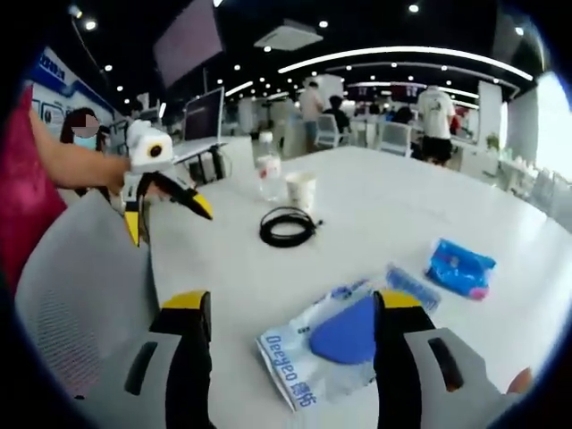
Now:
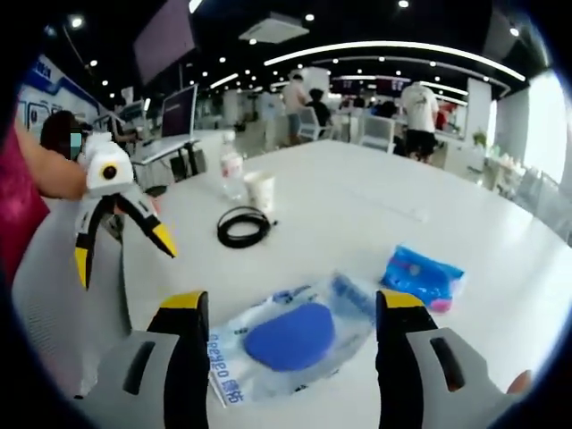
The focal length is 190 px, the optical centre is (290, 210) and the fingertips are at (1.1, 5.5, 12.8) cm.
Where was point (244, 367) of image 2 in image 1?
[312, 368]
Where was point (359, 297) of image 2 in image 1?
[414, 286]
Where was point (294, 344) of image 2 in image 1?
[358, 339]
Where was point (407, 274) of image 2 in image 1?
[449, 266]
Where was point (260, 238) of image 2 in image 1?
[307, 237]
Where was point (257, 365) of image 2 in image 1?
[325, 363]
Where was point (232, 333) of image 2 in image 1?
[296, 333]
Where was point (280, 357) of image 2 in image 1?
[346, 353]
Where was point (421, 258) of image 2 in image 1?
[460, 250]
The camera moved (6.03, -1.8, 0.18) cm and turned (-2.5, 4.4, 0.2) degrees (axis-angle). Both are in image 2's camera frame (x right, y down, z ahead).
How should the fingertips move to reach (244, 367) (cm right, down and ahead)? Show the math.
Same point in image 1: (312, 368)
Lens distortion: too large to triangulate
Estimated depth ≈ 14.7 cm
Right of the camera ≈ -4.9 cm
Down from the camera ≈ 16.8 cm
From the fingertips = (right, down, depth) - fingertips = (-4.9, 16.8, 14.7) - (1.1, 5.5, 12.8) = (-6.0, 11.3, 1.9) cm
Would the fingertips close on that exact spot? no
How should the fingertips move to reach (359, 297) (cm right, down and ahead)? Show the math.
Same point in image 1: (414, 286)
Lens distortion: too large to triangulate
Estimated depth ≈ 20.6 cm
Right of the camera ≈ 8.5 cm
Down from the camera ≈ 10.7 cm
From the fingertips = (right, down, depth) - fingertips = (8.5, 10.7, 20.6) - (1.1, 5.5, 12.8) = (7.4, 5.2, 7.8) cm
Would the fingertips close on that exact spot? no
